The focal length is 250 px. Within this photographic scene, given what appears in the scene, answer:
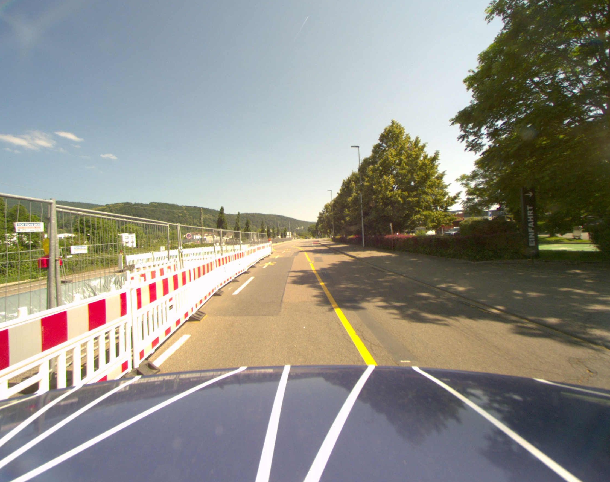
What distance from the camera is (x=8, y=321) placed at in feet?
31.0

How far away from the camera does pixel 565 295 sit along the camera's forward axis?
6.14 meters

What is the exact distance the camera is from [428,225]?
2043cm

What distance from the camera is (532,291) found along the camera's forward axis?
6600 millimetres

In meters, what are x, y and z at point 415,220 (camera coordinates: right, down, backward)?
(8.91, -1.68, -21.01)

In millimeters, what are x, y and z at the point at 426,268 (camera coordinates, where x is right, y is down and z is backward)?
(5252, 1193, -11253)

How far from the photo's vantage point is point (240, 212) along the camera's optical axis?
40457 millimetres

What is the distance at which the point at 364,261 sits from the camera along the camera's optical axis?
15087 mm

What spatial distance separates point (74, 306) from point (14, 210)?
9697 cm

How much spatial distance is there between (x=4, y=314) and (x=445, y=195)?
30.0 m

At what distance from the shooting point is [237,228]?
131 ft

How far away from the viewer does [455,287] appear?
762 centimetres

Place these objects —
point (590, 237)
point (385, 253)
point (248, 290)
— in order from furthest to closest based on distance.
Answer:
point (385, 253)
point (590, 237)
point (248, 290)

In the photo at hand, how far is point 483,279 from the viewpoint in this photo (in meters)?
8.35

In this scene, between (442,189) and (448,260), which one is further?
(442,189)

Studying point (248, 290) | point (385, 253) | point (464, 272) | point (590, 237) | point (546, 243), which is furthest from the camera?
point (546, 243)

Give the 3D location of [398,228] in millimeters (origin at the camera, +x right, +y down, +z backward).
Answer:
(8114, -1040, -22596)

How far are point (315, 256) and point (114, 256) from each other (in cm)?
1686

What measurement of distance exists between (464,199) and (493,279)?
2306 cm

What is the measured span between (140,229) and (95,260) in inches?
758

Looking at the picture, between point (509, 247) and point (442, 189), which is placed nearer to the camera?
point (509, 247)

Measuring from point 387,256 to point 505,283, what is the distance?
9052 mm

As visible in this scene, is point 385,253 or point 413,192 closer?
point 385,253
